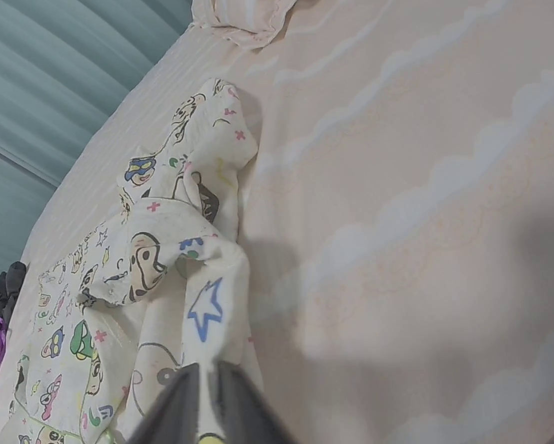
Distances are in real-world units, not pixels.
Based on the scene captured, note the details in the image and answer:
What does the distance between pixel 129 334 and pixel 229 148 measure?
133 millimetres

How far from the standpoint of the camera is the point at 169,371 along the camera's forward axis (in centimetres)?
11.6

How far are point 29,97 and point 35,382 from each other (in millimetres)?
1578

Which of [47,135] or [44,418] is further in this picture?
[47,135]

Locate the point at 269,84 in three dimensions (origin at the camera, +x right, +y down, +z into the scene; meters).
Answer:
(-0.002, -0.123, 0.222)

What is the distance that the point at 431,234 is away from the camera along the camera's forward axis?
0.305 feet

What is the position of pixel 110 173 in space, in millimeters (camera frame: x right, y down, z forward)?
(-301, -95, 408)

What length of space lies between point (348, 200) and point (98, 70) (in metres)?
1.528

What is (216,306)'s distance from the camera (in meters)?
0.093

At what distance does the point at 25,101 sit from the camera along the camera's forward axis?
91.8 cm

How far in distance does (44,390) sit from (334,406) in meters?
0.291

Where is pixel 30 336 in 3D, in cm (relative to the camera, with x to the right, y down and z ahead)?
(-38.6, 19.0, 26.8)

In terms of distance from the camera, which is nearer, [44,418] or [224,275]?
[224,275]

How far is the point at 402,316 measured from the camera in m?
0.085

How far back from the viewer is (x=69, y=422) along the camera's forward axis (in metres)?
0.130

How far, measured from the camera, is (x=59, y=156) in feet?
3.984

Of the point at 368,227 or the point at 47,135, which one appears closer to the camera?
the point at 368,227

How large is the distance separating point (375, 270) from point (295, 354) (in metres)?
0.043

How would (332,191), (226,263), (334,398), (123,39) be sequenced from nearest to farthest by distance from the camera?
(334,398), (226,263), (332,191), (123,39)

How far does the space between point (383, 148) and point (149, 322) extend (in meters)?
0.149

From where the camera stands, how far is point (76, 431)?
0.391 feet

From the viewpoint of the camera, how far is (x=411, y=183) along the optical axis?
10.9cm

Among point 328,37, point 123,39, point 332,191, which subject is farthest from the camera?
point 123,39
